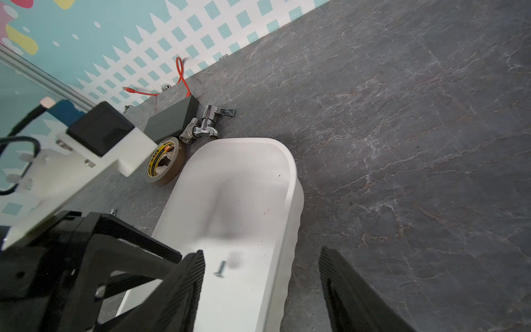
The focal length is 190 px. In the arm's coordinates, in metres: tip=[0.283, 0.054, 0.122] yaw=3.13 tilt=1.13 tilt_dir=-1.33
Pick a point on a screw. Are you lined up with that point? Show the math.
Screw: pixel (218, 273)
Going straight down, the gripper lands at: (317, 281)
Gap right in the image ≈ -0.119 m
Gap up in the image ≈ 0.010 m
Image right, in the arm's axes = (cos(yaw), sin(yaw)) = (cos(3.13), sin(3.13)) = (-1.000, 0.012)
Image up, in the arm's axes = (-sin(yaw), cos(yaw)) = (-0.012, -1.000)
Move = gap right * image right + gap up * image up = -0.119 * (-1.000, 0.012) + 0.010 * (-0.012, -1.000) = (0.119, -0.011) m
Goal = tip + move = (0.283, 0.054) + (0.119, -0.011) = (0.402, 0.043) m
Length of the move = sqrt(0.119^2 + (-0.011)^2) = 0.120 m
Lined up (within 0.02 m)? 0.120 >= 0.02, so no
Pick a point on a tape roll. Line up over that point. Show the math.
Tape roll: pixel (172, 161)
Going straight down, the gripper lands at: (317, 281)
Gap right in the image ≈ -0.247 m
Gap up in the image ≈ 0.189 m
Image right, in the arm's axes = (cos(yaw), sin(yaw)) = (cos(3.13), sin(3.13)) = (-1.000, 0.012)
Image up, in the arm's axes = (-sin(yaw), cos(yaw)) = (-0.012, -1.000)
Move = gap right * image right + gap up * image up = -0.247 * (-1.000, 0.012) + 0.189 * (-0.012, -1.000) = (0.245, -0.192) m
Goal = tip + move = (0.283, 0.054) + (0.245, -0.192) = (0.528, -0.138) m
Length of the move = sqrt(0.245^2 + (-0.192)^2) = 0.311 m
Lined up before the move (within 0.02 m)? 0.311 >= 0.02, so no
